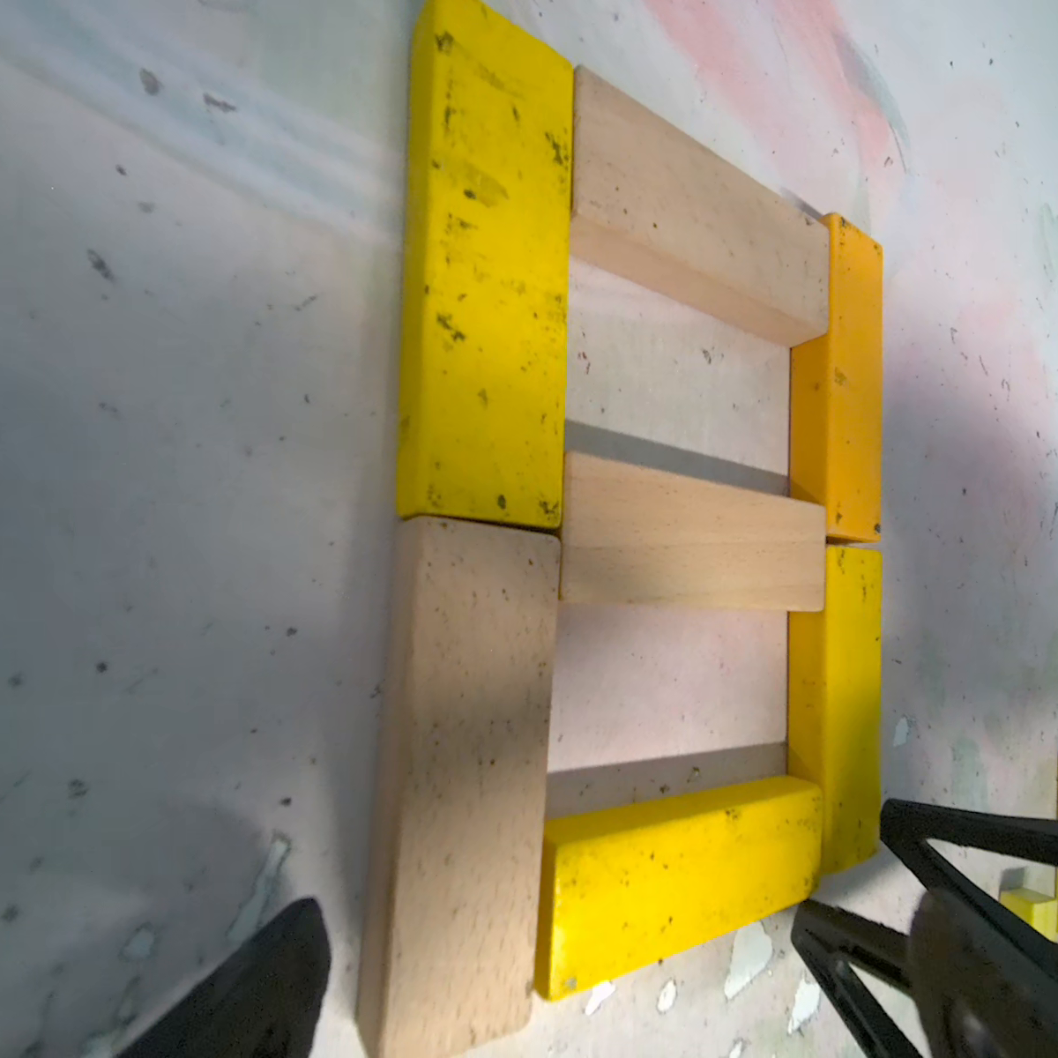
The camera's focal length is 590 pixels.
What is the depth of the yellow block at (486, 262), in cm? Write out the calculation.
True size ≈ 3.1 cm
Edges: (404, 260), (567, 265)
Apparent size = √((567 - 404)² + (265 - 260)²) = 163 px
Depth = focal length × true size / apparent size = 590 × 3.1 / 163 = 11.2 cm
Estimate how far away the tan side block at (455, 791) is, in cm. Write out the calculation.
True size ≈ 3.1 cm
Edges: (377, 785), (545, 798)
Apparent size = √((545 - 377)² + (798 - 785)²) = 169 px
Depth = focal length × true size / apparent size = 590 × 3.1 / 169 = 10.8 cm
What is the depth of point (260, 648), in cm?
10.0
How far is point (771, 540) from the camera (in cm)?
15.9
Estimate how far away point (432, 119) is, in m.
0.11
